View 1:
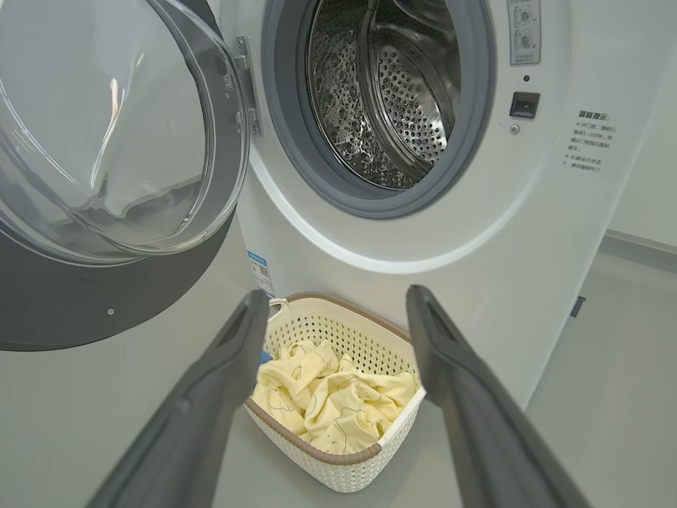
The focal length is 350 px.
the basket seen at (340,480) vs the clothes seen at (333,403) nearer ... the basket
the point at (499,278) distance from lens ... 381 mm
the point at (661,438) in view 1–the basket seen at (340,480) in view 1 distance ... 487 mm
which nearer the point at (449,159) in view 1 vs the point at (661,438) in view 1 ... the point at (449,159) in view 1
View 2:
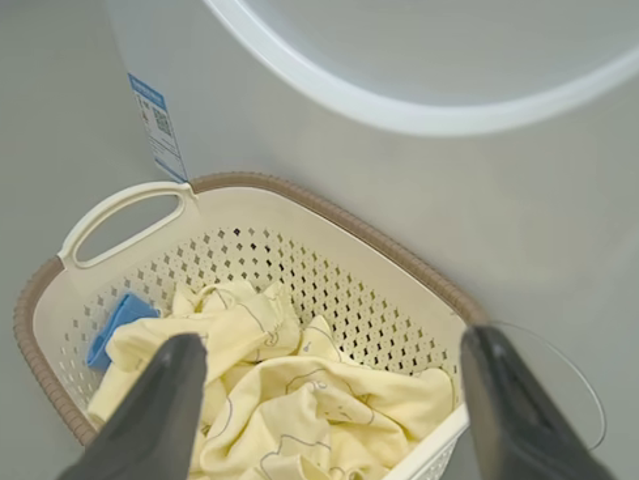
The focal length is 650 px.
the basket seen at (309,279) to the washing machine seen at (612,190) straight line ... 271 mm
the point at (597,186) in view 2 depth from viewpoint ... 298 mm
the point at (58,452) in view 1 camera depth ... 527 mm
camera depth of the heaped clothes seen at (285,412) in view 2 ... 387 mm
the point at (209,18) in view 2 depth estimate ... 471 mm
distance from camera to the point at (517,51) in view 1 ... 287 mm
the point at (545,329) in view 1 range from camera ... 372 mm
